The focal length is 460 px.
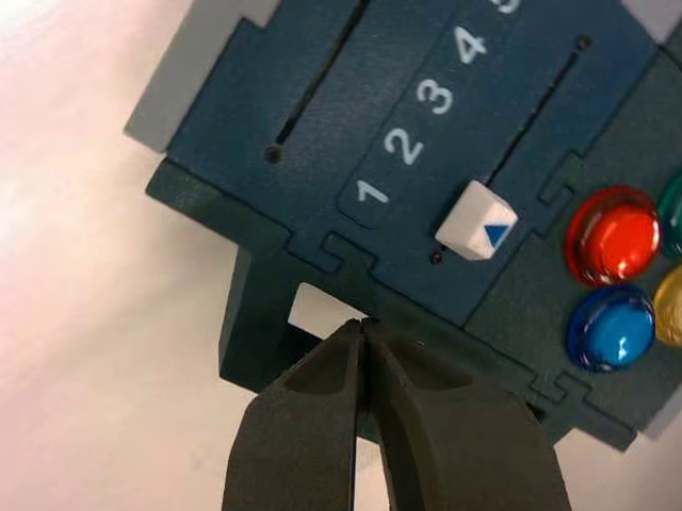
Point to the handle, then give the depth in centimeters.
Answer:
(253, 309), 12.7 centimeters

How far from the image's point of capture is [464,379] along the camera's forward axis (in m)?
0.093

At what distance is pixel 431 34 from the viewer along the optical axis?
4.48 inches

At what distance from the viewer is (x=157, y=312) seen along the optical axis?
0.663 ft

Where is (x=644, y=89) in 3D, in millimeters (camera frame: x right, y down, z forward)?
(86, -47, 132)

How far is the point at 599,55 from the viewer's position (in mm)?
125

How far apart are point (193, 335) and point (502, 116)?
15.8cm

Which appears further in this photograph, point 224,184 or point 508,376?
point 508,376

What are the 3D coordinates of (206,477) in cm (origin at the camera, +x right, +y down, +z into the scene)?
(-7.0, 11.6, 23.6)

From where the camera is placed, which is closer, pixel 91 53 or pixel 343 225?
pixel 343 225

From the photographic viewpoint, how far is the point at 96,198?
0.595ft

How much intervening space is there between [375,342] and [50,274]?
0.147 m

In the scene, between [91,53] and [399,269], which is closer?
[399,269]

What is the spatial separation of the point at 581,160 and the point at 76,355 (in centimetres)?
20.9

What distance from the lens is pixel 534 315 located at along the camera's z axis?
146 millimetres

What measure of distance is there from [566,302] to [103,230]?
174 mm

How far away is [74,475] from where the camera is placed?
21.7cm

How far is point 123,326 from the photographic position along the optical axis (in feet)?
0.657
